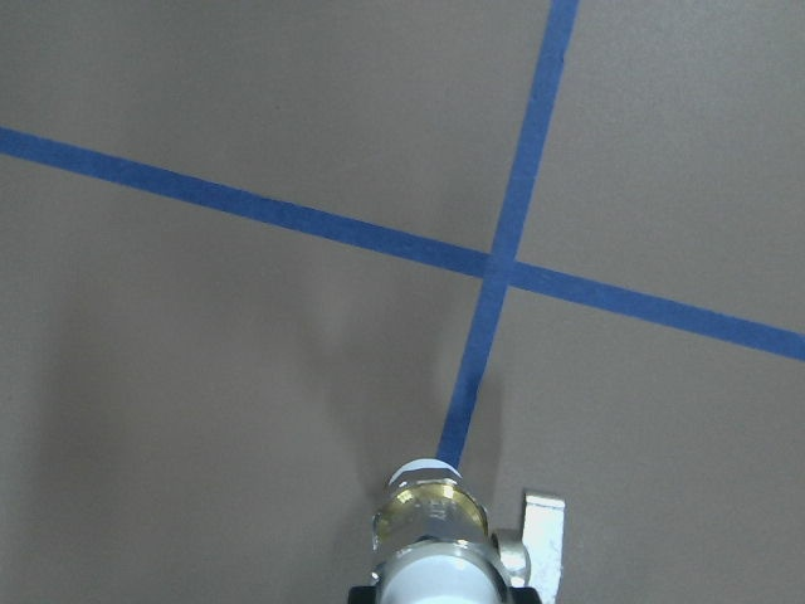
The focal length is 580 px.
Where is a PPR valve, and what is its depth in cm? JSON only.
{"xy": [437, 554], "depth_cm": 15.3}
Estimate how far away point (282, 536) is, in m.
0.239
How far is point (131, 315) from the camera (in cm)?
23.4
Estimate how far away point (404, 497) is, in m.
0.199
